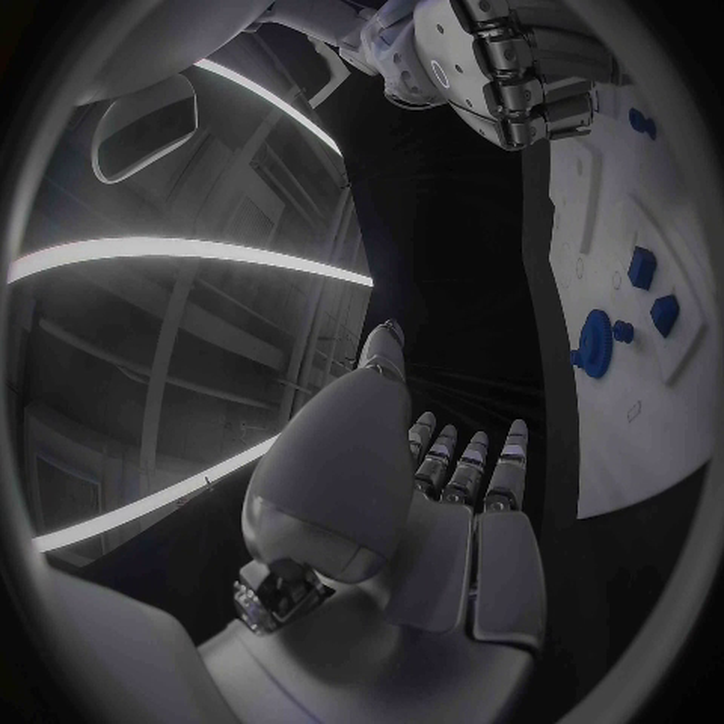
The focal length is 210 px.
Prompt: Give me the depth of the point at column 503, row 219. Tell me briefly.
Response: Close to 85 centimeters.

Prompt: Give me the depth of the point at column 343, row 202. Tell me briefly.
Response: Close to 321 centimeters.

Prompt: Give me the depth of the point at column 383, row 249. Tell me briefly.
Response: Close to 155 centimeters.

Prompt: Give me the depth of the point at column 392, row 236. Tell me briefly.
Response: Close to 142 centimeters.

